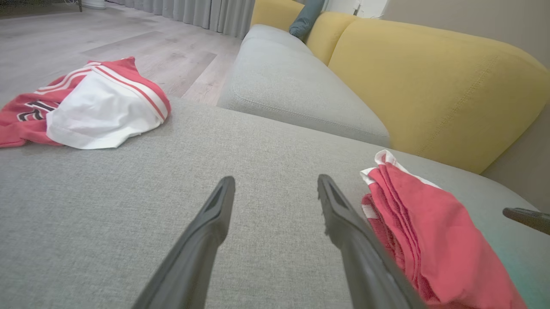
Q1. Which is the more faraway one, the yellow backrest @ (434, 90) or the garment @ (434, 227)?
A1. yellow backrest

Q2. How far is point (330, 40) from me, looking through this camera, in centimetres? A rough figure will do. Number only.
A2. 154

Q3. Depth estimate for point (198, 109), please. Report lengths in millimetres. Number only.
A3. 365

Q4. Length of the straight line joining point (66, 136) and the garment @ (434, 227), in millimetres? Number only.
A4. 392

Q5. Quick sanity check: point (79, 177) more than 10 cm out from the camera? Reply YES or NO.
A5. YES

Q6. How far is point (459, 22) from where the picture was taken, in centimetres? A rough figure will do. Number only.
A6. 92

